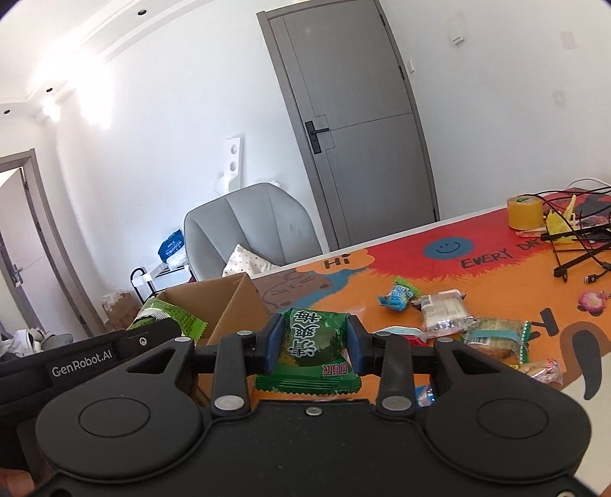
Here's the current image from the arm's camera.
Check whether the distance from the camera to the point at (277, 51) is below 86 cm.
No.
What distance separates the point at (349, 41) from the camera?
158.6 cm, roughly.
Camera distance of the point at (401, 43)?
149.1 cm, roughly.
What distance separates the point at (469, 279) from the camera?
Around 37.4 cm.
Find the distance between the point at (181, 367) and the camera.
Approximately 6.9 cm.
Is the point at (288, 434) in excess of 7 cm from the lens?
No.
